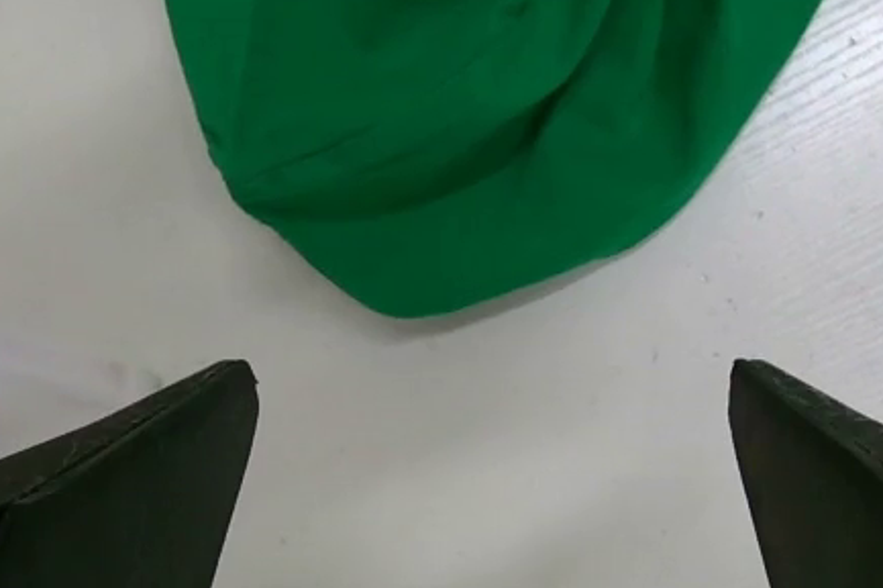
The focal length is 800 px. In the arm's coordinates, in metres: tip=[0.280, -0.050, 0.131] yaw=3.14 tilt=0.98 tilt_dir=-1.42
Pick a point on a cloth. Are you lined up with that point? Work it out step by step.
Cloth: at (482, 23)
Going straight down, the gripper lands at: (580, 366)
Gap right in the image ≈ -0.021 m
Gap up in the image ≈ 0.101 m
Image right, in the arm's axes = (cos(yaw), sin(yaw)) = (cos(3.14), sin(3.14)) = (-1.000, 0.002)
Image up, in the arm's axes = (-sin(yaw), cos(yaw)) = (-0.002, -1.000)
Move = gap right · image right + gap up · image up = -0.021 · (-1.000, 0.002) + 0.101 · (-0.002, -1.000) = (0.021, -0.101) m
Target = tip + move = (0.280, -0.050) + (0.021, -0.101) = (0.301, -0.151) m
Distance to move = √(0.021² + (-0.101)²) = 0.103 m
Lined up (within 0.02 m)? 0.103 ≥ 0.02, so no
